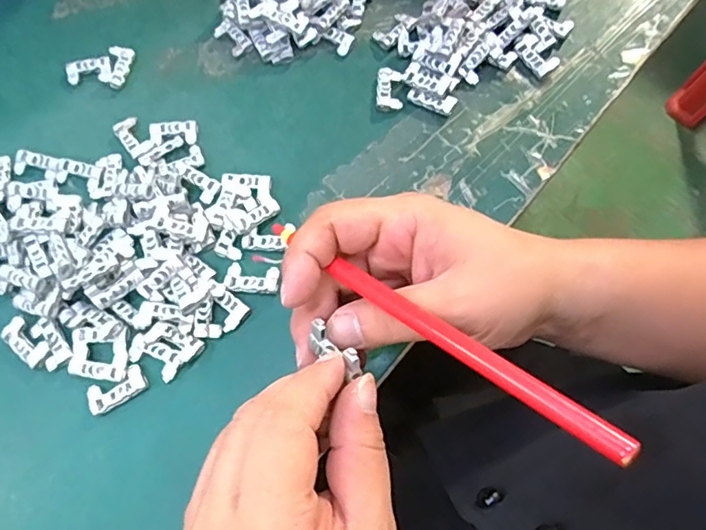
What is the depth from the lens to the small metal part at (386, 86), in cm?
35.3
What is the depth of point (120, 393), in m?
0.28
